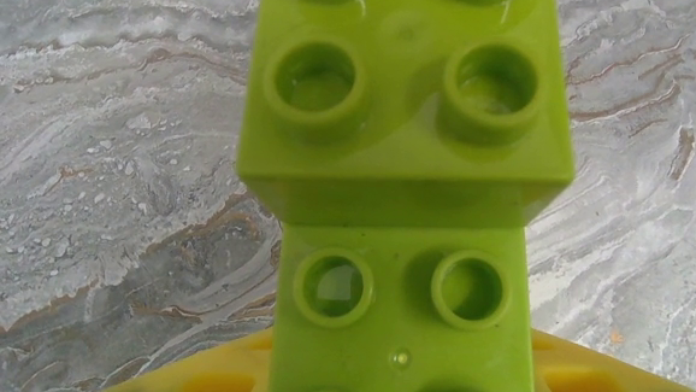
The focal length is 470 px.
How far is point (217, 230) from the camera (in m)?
0.180
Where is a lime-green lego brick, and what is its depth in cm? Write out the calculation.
Pixel: (367, 339)
Edge pixels: (275, 342), (530, 342)
Size in pixels = 530 − 275 = 255 px
Actual size ≈ 2.9 cm
Depth = focal length × actual size ÷ size in pixels = 470 × 2.9 ÷ 255 = 5.3 cm
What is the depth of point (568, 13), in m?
0.211
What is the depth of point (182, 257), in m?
0.176
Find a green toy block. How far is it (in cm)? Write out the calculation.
Pixel: (407, 106)
Edge pixels: (251, 65), (561, 67)
Size in pixels = √((561 − 251)² + (67 − 65)²) = 310 px
Actual size ≈ 3.1 cm
Depth = focal length × actual size ÷ size in pixels = 470 × 3.1 ÷ 310 = 4.7 cm
